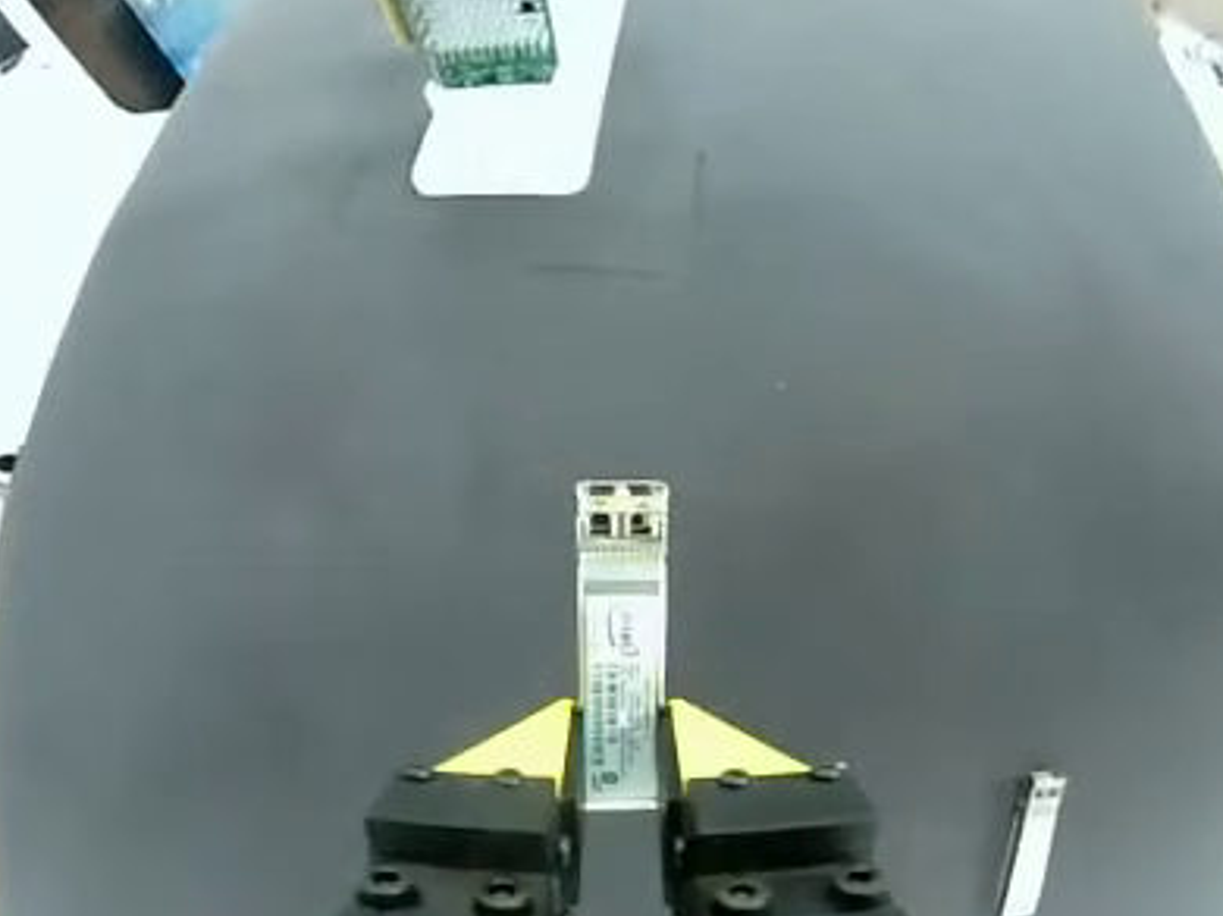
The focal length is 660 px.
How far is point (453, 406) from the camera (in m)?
0.240
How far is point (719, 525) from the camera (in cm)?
21.9
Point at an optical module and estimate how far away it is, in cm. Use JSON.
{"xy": [622, 619], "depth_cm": 10.3}
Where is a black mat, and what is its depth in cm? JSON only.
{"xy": [904, 321], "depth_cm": 23.6}
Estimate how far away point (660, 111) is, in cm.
27.6
